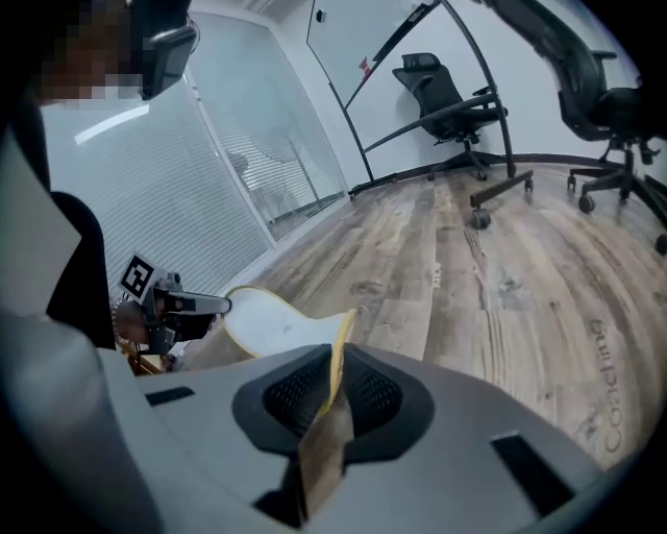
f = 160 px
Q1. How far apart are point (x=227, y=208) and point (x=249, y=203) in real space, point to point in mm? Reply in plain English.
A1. A straight line from point (x=227, y=208) to point (x=249, y=203) would be 122 mm long.

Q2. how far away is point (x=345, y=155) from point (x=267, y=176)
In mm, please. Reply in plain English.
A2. Point (x=345, y=155) lies at a distance from point (x=267, y=176) of about 1034 mm.

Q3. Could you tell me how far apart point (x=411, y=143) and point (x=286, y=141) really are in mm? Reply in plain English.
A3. The actual distance between point (x=411, y=143) and point (x=286, y=141) is close to 1069 mm.

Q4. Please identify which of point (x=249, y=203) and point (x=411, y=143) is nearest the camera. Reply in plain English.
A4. When point (x=249, y=203) and point (x=411, y=143) are compared by distance to the camera, the closer is point (x=249, y=203).

